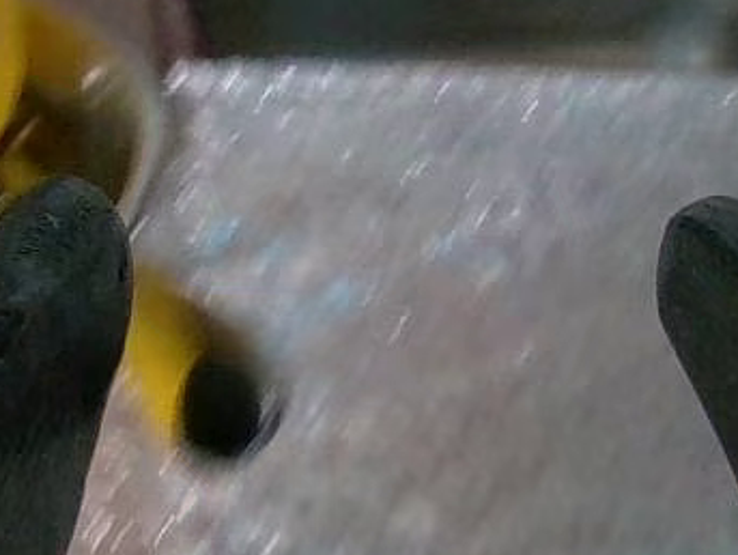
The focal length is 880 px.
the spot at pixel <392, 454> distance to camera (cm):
12.6
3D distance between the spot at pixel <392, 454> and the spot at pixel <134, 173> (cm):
7.0
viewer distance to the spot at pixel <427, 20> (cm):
50.9
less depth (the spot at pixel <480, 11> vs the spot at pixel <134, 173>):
spot at pixel <134, 173>
